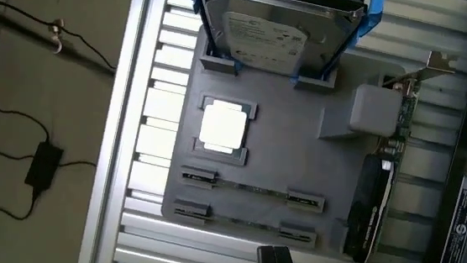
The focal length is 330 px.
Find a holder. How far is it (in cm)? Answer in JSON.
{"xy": [290, 150], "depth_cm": 34.0}
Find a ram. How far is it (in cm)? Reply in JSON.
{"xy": [248, 190], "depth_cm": 34.1}
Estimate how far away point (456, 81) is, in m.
0.344
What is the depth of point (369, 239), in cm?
27.1
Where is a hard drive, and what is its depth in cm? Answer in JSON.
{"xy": [281, 33], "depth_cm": 23.1}
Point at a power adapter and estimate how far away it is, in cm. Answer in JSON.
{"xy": [43, 165], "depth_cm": 120.7}
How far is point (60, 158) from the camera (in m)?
1.211
